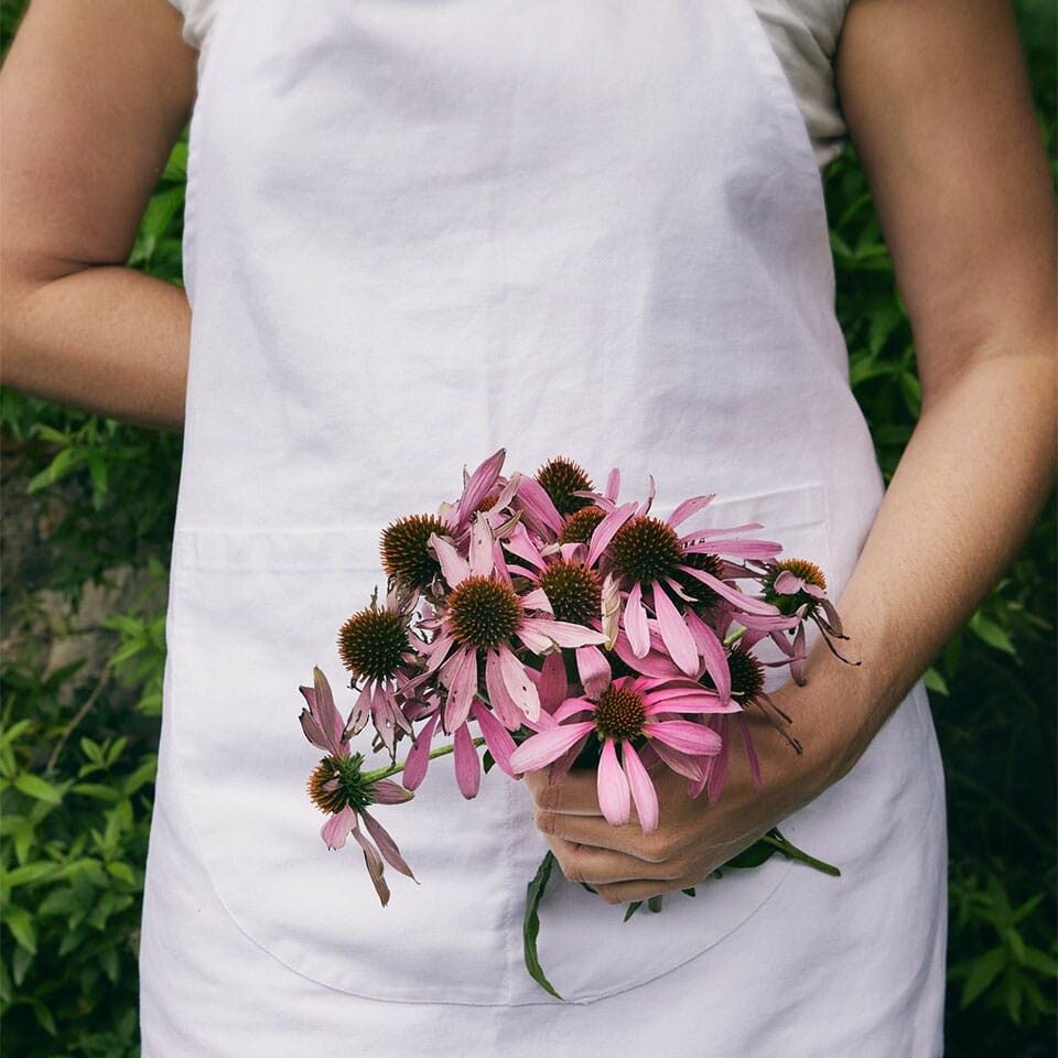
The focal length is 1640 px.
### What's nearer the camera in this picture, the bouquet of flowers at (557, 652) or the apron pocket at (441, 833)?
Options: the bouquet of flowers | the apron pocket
the bouquet of flowers

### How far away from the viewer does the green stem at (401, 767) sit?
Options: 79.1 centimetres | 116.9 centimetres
79.1 centimetres

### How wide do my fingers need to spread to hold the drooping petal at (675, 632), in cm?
1.2 centimetres

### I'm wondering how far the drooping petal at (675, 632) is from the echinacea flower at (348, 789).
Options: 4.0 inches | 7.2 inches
7.2 inches

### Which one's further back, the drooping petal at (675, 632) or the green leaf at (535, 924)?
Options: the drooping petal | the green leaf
the green leaf

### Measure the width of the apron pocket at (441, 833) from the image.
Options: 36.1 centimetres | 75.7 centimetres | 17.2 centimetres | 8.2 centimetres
36.1 centimetres

